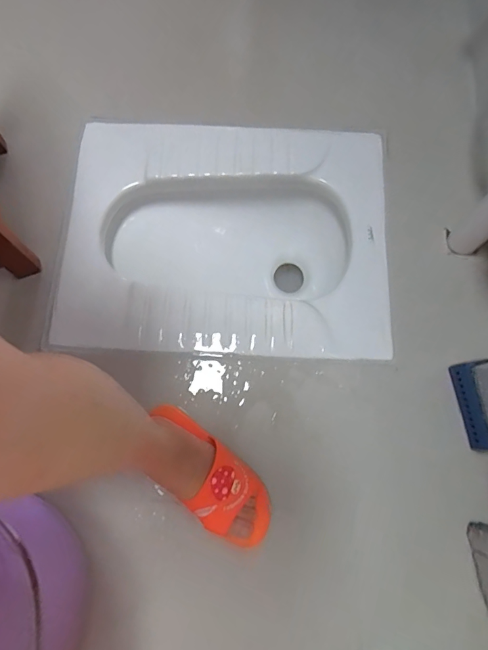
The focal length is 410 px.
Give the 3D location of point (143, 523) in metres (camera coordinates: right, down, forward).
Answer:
(-0.141, 0.280, 0.585)

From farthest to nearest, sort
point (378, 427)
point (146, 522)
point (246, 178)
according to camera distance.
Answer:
point (246, 178) > point (378, 427) > point (146, 522)

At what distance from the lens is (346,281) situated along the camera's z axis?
28.92 inches

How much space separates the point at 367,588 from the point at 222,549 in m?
0.214

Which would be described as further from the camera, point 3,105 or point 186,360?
point 3,105

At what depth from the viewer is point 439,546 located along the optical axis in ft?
2.023

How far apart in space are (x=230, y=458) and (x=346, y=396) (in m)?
0.202

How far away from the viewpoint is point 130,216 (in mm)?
750

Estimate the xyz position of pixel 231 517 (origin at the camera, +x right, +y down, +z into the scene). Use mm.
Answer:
(-16, 259, 559)

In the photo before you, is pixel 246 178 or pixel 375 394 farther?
pixel 246 178

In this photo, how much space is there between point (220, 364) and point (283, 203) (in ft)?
1.121

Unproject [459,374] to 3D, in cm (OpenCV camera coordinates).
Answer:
(31.4, 7.2, 60.3)

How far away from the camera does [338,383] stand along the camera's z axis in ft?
2.075

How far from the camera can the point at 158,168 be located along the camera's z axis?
2.328 ft

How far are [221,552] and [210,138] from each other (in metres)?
0.666

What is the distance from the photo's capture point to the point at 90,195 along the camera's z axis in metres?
0.772

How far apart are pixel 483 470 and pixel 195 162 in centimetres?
67.7

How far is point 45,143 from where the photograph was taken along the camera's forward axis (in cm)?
77.3

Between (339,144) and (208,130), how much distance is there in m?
0.241

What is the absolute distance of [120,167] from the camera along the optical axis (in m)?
0.733

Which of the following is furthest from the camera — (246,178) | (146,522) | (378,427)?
(246,178)

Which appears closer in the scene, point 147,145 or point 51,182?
point 147,145

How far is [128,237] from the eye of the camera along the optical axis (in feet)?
2.515
